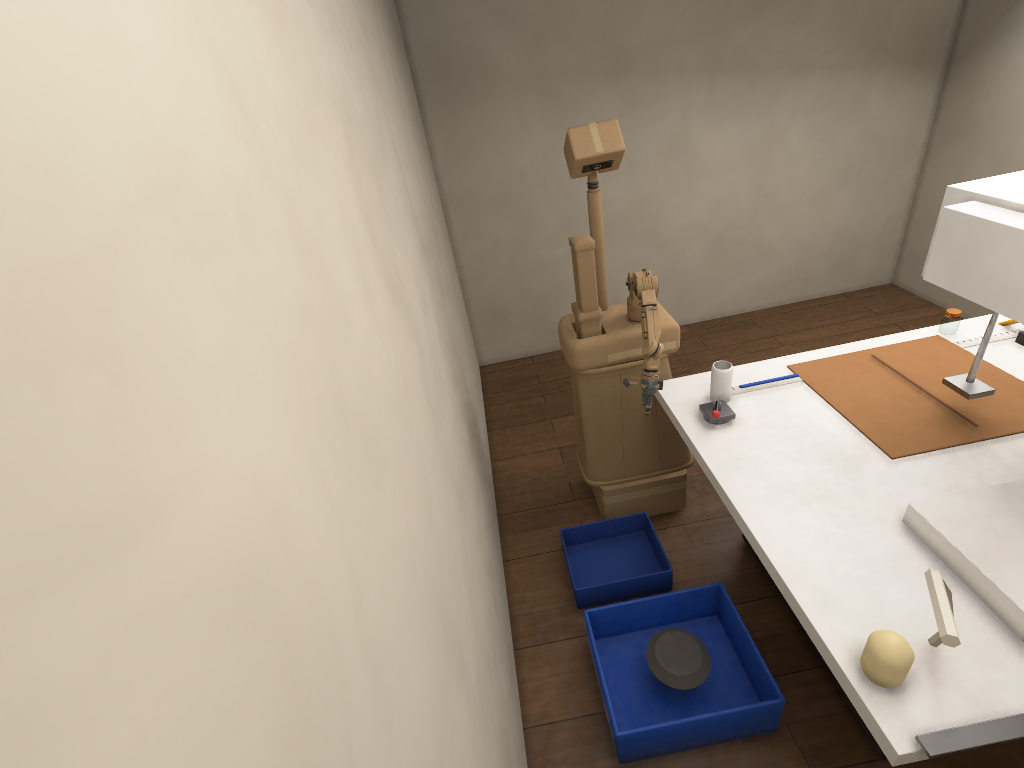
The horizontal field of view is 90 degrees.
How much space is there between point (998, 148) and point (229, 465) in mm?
4177

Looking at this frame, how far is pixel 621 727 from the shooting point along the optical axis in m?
1.697

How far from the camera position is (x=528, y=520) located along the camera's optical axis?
2523 millimetres

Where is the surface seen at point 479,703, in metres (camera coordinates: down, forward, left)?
(0.644, 1.030, 0.065)

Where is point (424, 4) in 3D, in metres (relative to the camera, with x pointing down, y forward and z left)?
(-1.985, 2.671, 0.458)

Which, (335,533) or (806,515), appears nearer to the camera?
(335,533)

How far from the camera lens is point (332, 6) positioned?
3.175ft

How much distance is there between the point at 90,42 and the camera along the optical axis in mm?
274

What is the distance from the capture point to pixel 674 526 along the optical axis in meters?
2.350

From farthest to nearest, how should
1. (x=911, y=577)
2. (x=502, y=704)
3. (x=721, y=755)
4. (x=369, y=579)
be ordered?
1. (x=721, y=755)
2. (x=502, y=704)
3. (x=911, y=577)
4. (x=369, y=579)

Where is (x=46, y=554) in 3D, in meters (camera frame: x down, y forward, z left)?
(0.064, 0.193, 0.175)

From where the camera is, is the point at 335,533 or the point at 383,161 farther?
the point at 383,161

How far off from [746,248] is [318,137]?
3543mm

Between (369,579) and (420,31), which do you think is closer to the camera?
(369,579)

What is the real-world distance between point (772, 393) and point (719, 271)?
2.079 meters

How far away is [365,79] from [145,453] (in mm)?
1203

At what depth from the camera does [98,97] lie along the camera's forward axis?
0.272 meters

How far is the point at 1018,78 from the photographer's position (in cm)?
274.5

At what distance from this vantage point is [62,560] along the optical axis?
19.8 centimetres

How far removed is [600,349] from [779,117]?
92.15 inches

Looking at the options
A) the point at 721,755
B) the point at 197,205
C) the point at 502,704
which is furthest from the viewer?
the point at 721,755

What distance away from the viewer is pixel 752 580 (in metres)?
2.068

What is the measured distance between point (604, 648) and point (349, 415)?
1.735 metres
